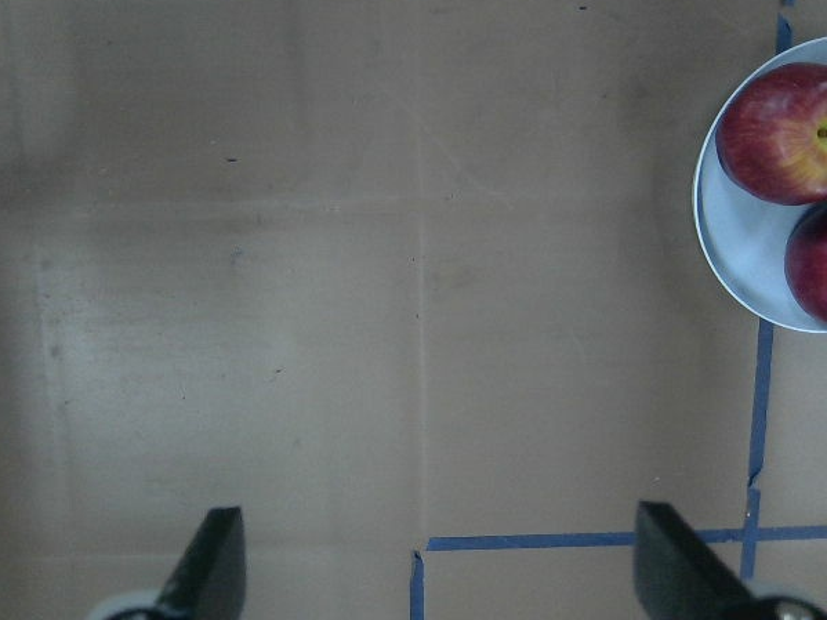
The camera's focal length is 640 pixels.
Question: Is the separation between the apple located at (773, 126) and the tool tip below 70 centimetres? Return JSON.
Answer: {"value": true}

